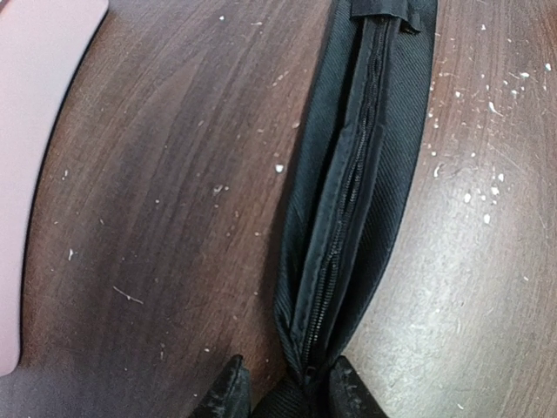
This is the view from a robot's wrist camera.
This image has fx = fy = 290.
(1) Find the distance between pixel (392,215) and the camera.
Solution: 4.4 in
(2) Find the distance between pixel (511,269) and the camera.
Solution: 4.1 in
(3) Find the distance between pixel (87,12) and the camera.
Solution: 5.5 in
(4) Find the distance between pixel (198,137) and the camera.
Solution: 5.1 in
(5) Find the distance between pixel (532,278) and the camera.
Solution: 4.0 in
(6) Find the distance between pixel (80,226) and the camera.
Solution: 5.0 in
